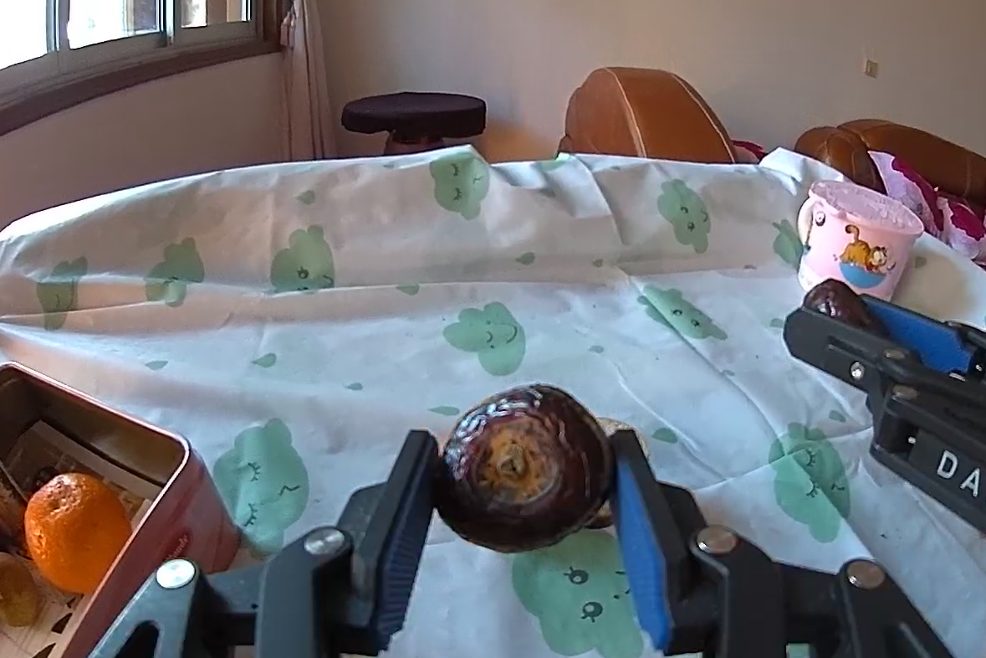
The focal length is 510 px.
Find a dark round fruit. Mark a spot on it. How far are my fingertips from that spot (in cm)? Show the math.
Where the fingertips would meet: at (519, 448), depth ≈ 13.1 cm
Dark round fruit: at (528, 461), depth ≈ 10.5 cm
Ahead = object depth − fingertip depth = 10.5 − 13.1 = -2.6 cm
Right of the fingertips ≈ 0.2 cm
Down from the fingertips ≈ -0.4 cm
Total distance = √(ahead² + right² + down²) = √((-2.6)² + 0.2² + (-0.4)²) = 2.6 cm
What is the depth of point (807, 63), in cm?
206.5
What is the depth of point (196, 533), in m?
0.130
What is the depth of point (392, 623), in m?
0.071
